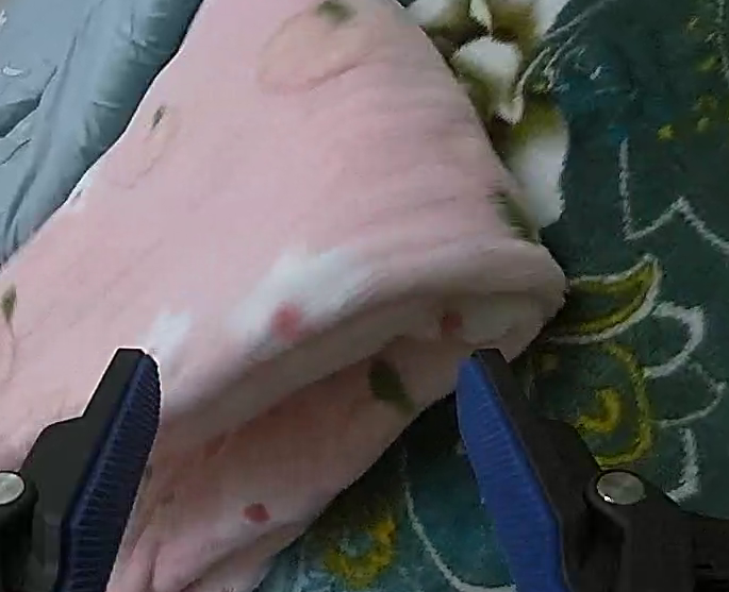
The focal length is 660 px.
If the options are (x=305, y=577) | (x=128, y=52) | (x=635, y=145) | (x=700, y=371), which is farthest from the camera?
(x=128, y=52)

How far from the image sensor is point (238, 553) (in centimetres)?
22.8

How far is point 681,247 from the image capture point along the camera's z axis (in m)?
0.15

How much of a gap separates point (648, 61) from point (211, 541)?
0.721 feet

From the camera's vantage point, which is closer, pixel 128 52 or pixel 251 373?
pixel 251 373

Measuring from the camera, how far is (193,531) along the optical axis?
0.758 feet

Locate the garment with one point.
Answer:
[307,186]

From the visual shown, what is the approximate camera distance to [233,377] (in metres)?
0.16

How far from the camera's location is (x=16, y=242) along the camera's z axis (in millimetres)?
834

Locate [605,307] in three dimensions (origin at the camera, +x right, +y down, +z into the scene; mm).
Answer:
(65, 5, 168)

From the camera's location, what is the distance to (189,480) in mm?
226

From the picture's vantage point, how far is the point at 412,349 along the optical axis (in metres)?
0.18

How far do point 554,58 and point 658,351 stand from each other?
0.11 meters

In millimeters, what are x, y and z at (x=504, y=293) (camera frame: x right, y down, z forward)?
(35, 0, 161)

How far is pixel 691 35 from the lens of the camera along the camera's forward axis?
16.3cm

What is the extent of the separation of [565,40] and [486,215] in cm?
9.2

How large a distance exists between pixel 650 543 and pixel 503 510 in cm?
2.7

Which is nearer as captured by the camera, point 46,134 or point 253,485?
point 253,485
